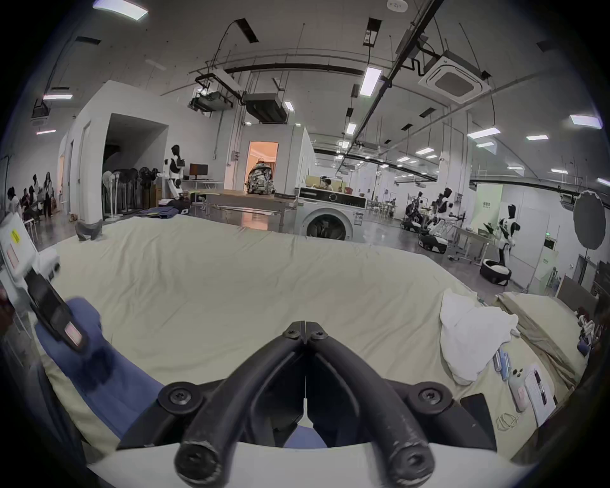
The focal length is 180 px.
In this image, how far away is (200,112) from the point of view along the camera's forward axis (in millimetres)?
4493

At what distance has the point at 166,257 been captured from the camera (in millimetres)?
515

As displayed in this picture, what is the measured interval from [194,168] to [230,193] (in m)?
4.566

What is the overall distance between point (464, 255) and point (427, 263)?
178.85 inches

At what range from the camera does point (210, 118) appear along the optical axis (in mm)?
4811

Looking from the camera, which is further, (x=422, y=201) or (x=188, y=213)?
(x=422, y=201)

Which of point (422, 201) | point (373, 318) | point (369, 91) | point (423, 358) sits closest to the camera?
point (423, 358)

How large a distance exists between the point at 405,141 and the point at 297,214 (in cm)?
795.7

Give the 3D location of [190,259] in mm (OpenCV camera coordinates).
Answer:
(-397, 54, 543)

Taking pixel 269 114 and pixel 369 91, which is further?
pixel 269 114

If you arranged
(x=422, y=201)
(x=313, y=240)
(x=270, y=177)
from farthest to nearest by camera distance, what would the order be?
(x=422, y=201)
(x=270, y=177)
(x=313, y=240)

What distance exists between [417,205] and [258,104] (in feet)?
20.967

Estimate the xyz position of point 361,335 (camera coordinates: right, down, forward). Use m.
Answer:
(0.122, 0.200, 0.348)

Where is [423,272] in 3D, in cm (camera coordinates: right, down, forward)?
(56.2, 13.2, 72.7)

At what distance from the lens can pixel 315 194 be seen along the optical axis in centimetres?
148.4

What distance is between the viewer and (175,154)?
9.473ft

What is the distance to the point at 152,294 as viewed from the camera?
338 mm

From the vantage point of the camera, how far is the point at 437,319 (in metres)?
0.397

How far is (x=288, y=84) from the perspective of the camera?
5105mm

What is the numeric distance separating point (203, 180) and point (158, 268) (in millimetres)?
5503

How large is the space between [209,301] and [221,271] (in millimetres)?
148

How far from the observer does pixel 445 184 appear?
4.899 m

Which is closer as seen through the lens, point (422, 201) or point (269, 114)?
point (269, 114)
